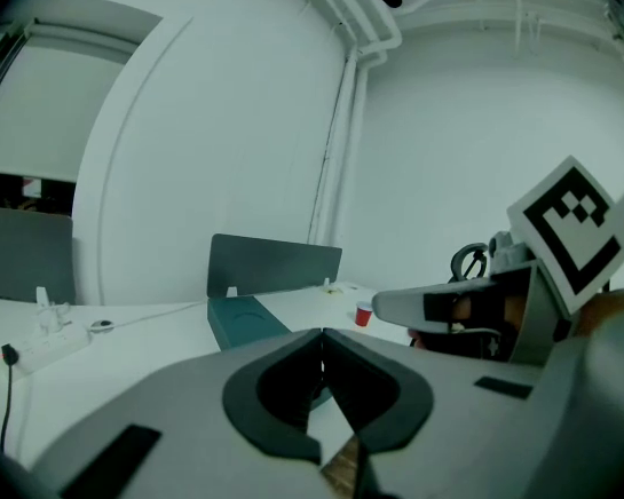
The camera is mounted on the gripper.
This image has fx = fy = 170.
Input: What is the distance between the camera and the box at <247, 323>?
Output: About 41.1 cm
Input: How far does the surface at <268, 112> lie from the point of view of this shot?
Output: About 69.7 cm
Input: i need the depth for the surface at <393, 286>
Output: About 105.4 cm
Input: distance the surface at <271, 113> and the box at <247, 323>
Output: About 90.3 cm
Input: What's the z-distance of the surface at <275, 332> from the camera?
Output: About 39.7 cm
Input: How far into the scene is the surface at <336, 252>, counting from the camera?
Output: About 110.6 cm
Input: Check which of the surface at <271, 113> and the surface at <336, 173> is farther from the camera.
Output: The surface at <336, 173>
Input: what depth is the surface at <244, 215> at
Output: About 74.2 cm
